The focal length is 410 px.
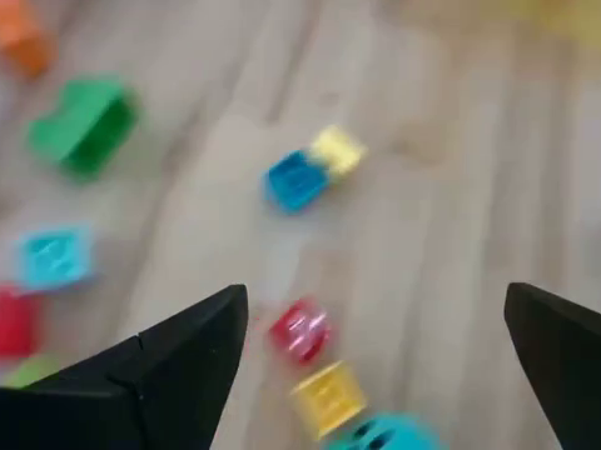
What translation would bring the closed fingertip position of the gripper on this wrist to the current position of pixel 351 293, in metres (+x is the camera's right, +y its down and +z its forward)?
(0.015, 0.028, 0.177)

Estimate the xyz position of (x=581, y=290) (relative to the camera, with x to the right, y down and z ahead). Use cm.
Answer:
(22.8, 5.4, 30.6)

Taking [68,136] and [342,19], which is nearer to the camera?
[68,136]

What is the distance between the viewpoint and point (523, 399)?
10.90 inches

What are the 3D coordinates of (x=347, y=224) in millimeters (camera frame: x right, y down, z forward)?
(35, 0, 298)

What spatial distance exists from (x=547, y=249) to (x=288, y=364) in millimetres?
226

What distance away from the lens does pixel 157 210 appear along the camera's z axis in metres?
0.286

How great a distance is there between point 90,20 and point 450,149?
0.965ft

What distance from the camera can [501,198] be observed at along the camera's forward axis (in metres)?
0.320

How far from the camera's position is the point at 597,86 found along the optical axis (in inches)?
14.42

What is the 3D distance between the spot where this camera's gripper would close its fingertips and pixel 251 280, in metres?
0.181

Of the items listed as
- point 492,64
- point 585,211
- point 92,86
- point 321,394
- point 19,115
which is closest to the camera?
point 321,394

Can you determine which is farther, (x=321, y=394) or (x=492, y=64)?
(x=492, y=64)

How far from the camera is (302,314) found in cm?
26.0

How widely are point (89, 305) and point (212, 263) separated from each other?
7.7 centimetres

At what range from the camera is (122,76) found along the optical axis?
31.0cm

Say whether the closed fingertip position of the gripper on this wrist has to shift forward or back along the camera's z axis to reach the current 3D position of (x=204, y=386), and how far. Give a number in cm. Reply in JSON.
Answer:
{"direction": "back", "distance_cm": 2.4}

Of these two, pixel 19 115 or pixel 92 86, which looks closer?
pixel 92 86

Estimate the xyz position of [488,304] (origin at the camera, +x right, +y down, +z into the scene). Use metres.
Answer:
(0.143, 0.060, 0.293)

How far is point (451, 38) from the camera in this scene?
1.177 feet

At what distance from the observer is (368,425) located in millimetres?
238

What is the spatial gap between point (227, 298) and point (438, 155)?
271 mm

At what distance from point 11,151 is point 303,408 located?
0.825 feet

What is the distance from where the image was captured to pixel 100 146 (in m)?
0.283

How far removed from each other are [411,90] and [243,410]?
10.91 inches

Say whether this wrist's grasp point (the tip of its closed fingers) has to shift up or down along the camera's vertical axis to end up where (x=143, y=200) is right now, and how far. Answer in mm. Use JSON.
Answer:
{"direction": "up", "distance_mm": 37}

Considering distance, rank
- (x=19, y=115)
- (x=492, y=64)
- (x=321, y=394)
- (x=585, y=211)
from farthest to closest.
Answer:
(x=492, y=64)
(x=585, y=211)
(x=19, y=115)
(x=321, y=394)
